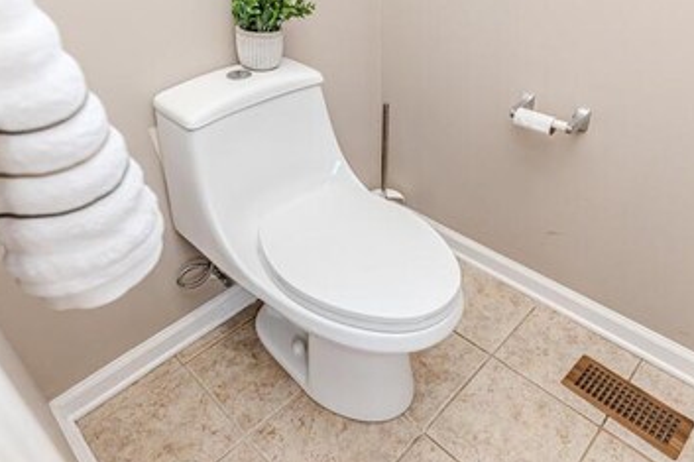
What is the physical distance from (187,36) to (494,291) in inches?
44.6

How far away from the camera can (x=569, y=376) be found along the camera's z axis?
4.63 ft

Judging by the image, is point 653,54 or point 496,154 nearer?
point 653,54

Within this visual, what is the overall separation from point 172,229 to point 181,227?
4 centimetres

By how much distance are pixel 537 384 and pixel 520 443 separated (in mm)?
182

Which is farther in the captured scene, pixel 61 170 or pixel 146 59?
pixel 146 59

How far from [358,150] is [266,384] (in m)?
0.78

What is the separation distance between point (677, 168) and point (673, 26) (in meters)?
0.31

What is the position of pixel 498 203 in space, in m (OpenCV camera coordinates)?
(0.46, -0.09, 1.59)

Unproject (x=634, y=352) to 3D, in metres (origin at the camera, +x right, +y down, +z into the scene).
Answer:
(0.78, 0.33, 1.45)

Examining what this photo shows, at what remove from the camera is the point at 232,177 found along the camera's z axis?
122 cm

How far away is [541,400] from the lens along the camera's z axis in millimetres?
1363

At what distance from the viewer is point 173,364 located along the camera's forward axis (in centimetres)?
148

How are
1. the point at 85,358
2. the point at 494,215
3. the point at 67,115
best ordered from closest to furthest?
the point at 67,115, the point at 85,358, the point at 494,215

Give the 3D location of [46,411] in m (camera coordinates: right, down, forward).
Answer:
(-0.55, 0.33, 1.03)

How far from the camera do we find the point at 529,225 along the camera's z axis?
1.54 meters

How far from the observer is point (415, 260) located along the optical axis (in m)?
1.14

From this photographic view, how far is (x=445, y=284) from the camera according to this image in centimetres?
109

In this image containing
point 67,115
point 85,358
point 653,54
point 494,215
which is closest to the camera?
point 67,115

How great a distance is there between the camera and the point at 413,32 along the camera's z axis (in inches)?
60.4

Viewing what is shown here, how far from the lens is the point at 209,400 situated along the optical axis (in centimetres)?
140

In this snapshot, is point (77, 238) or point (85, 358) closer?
point (77, 238)

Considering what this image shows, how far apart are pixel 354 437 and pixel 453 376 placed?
1.01ft
